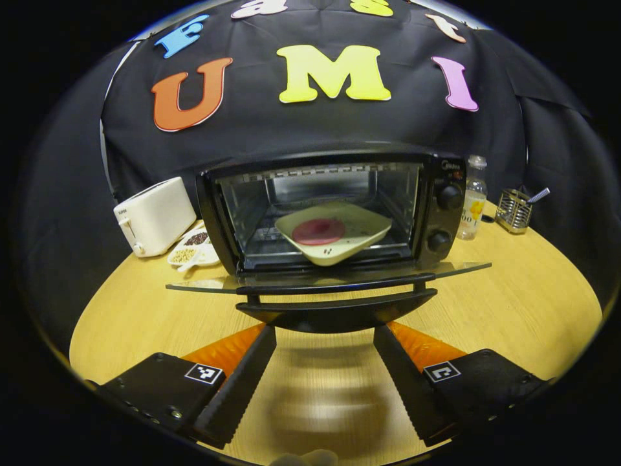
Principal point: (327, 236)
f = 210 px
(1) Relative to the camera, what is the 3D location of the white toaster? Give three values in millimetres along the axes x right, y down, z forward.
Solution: [-369, -53, 327]
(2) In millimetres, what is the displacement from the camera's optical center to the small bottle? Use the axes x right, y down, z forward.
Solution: [265, -102, 287]
